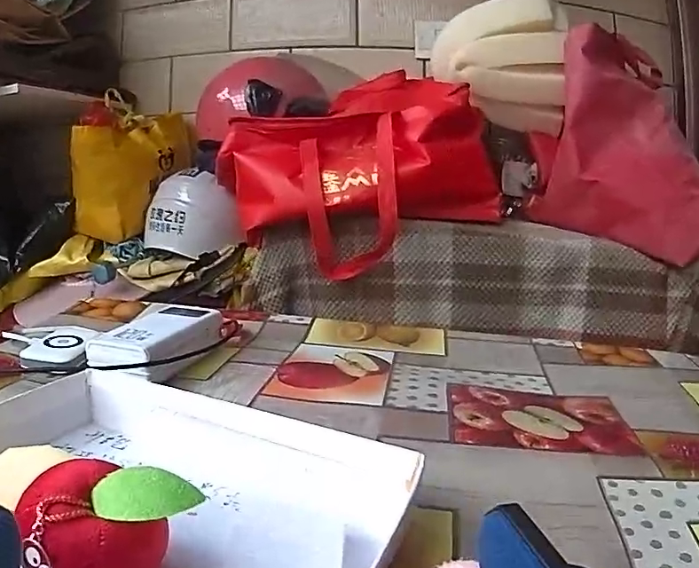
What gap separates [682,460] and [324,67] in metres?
0.857

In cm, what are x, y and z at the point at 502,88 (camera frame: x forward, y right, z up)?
(80.0, 24.7, 30.7)

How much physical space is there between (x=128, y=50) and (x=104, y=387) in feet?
3.457

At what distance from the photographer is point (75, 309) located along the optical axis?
0.657 m

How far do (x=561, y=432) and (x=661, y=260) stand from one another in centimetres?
40.3

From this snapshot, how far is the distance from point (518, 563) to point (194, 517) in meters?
0.219

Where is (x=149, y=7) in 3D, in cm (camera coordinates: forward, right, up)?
(110.8, -43.3, 66.4)

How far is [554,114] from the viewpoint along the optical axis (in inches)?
31.73

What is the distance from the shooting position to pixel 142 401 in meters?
0.344

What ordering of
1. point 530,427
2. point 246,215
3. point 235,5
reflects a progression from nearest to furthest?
point 530,427, point 246,215, point 235,5

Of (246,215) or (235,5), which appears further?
(235,5)

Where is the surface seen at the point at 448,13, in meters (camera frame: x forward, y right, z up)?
(1.026, 0.223, 0.557)

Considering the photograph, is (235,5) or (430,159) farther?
(235,5)

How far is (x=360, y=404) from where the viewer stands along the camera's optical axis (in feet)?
1.446

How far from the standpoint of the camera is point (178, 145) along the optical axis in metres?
1.031

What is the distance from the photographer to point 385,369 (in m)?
0.524

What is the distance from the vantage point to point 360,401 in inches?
17.53

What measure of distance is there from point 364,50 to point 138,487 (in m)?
1.044

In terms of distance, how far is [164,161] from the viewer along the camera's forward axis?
984mm

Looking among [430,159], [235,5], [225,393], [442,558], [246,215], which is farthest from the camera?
[235,5]

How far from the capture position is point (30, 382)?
0.421m

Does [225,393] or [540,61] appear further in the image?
[540,61]

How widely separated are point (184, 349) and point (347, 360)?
6.35 inches
